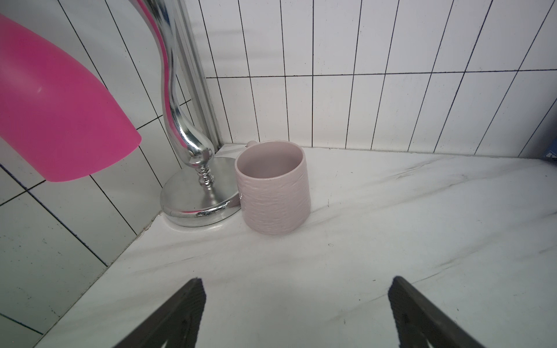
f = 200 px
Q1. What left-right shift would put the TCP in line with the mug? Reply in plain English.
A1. The horizontal offset in the image from the tool tip to the mug is 3 mm left.

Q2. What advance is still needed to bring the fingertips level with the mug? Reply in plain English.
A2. The forward offset of the mug from the gripper's fingertips along the approach axis is 128 mm.

